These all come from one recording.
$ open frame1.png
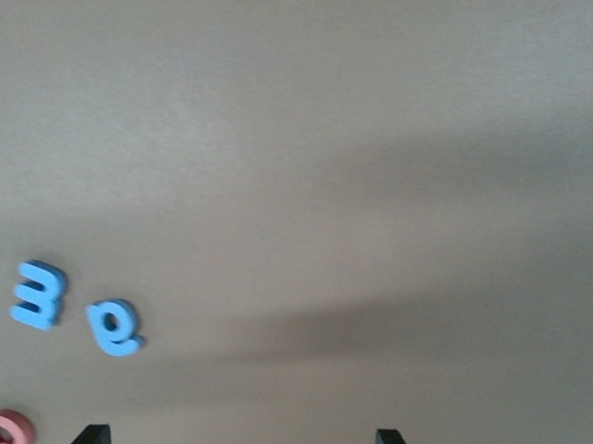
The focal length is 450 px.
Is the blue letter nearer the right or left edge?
left
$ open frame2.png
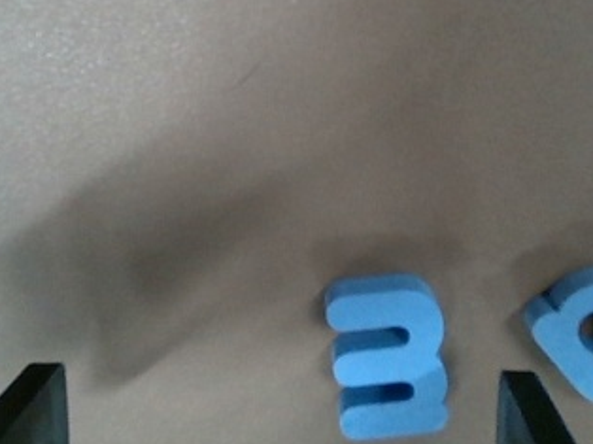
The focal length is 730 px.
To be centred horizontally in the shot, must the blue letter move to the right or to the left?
left
